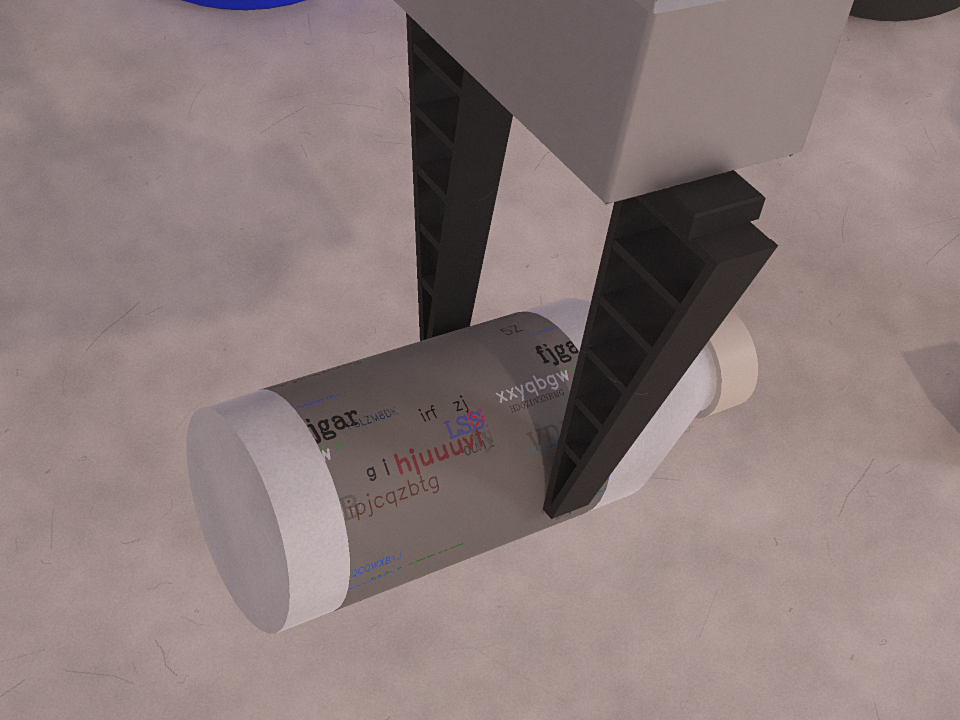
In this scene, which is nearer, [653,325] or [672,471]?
[653,325]

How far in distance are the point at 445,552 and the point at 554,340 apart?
2.32 inches

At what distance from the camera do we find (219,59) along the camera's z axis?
683mm

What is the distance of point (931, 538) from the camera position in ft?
1.741

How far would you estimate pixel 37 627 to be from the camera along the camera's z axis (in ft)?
1.632

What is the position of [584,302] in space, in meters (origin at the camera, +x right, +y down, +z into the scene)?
(0.027, -0.015, 0.381)

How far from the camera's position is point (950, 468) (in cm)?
55.0

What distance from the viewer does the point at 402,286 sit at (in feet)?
1.965

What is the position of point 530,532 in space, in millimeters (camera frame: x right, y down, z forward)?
(13, 43, 368)

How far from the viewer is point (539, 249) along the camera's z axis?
614mm

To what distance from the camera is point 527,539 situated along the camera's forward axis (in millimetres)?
525

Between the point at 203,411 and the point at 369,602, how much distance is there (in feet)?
0.599

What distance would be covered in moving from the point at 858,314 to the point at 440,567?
0.980ft

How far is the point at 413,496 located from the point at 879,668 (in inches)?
9.15

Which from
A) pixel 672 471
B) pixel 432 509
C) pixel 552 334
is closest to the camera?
pixel 432 509

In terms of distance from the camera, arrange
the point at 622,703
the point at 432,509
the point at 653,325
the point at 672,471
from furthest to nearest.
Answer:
the point at 672,471 > the point at 622,703 > the point at 432,509 > the point at 653,325

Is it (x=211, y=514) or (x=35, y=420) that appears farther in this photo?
(x=35, y=420)

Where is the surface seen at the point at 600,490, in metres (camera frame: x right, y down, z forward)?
(0.030, 0.032, 0.369)

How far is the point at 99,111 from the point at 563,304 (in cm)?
35.0

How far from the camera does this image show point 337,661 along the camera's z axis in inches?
19.41

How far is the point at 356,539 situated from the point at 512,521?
0.145 ft

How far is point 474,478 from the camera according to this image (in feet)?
1.126

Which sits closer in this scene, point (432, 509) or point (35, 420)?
point (432, 509)
